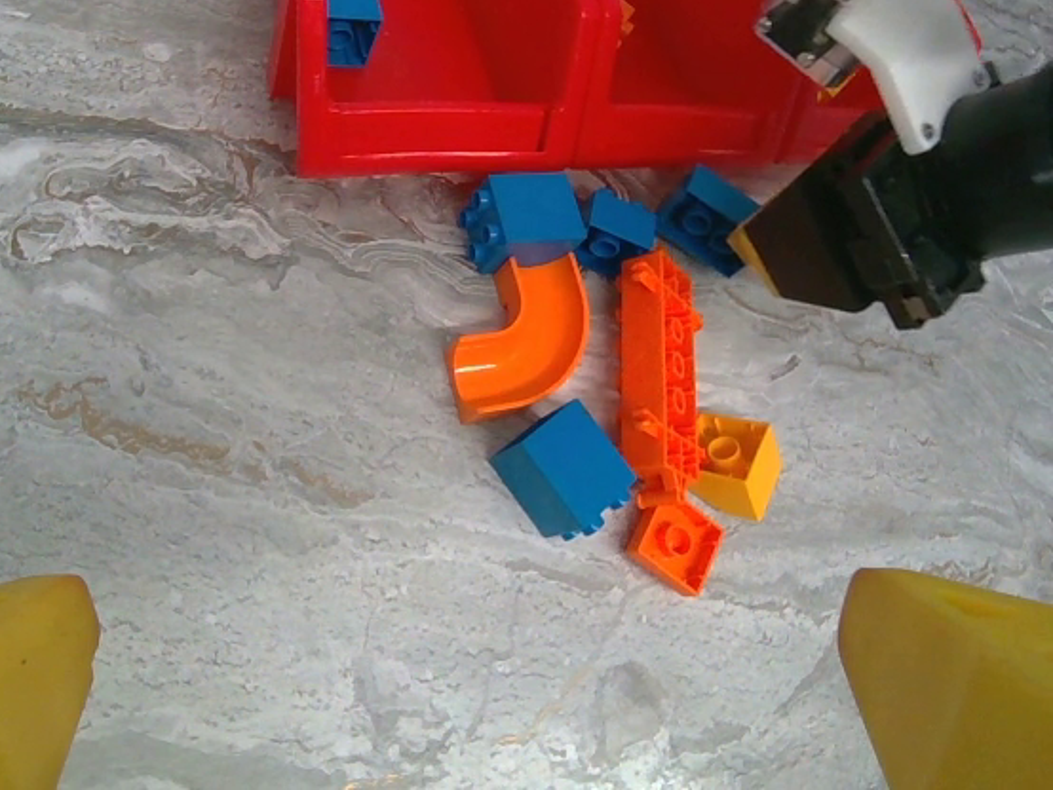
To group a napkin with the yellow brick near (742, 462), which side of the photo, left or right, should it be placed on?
Right
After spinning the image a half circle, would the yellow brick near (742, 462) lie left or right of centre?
Left
